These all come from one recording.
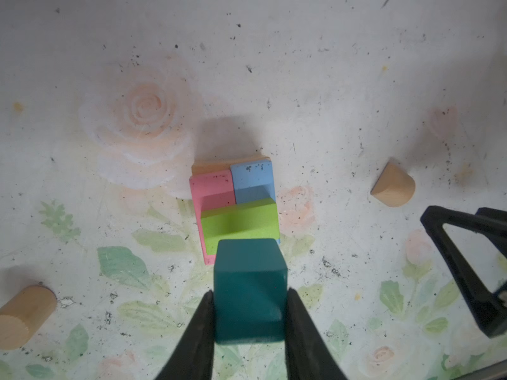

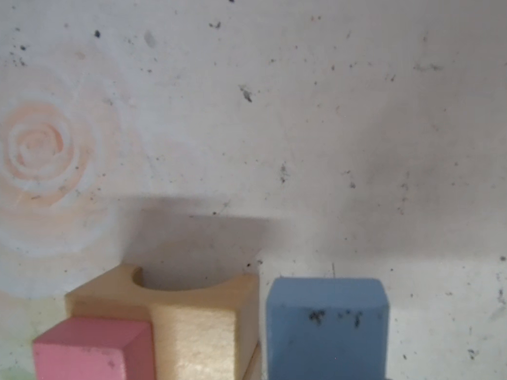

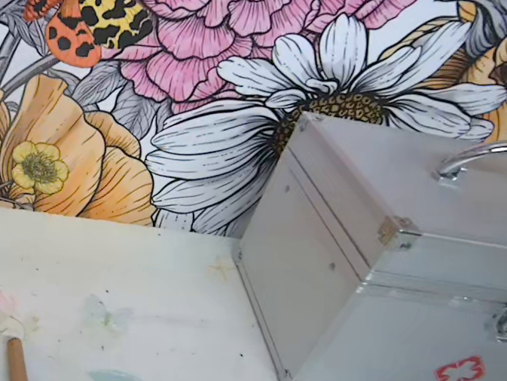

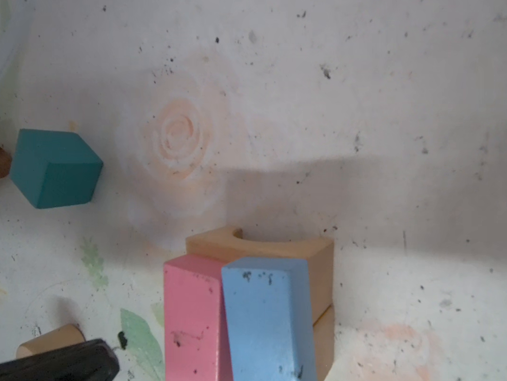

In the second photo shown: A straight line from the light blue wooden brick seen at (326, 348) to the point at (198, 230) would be 8.1 centimetres long.
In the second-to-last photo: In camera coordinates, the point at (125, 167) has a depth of 51.4 centimetres.
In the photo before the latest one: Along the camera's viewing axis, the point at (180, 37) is 46.4 centimetres out.
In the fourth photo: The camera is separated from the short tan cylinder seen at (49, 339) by 24.4 centimetres.
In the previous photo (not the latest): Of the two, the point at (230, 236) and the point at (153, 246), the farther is the point at (230, 236).
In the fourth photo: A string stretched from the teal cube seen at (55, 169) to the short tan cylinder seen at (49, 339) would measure 11.9 centimetres.
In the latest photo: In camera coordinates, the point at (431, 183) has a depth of 11.4 centimetres.
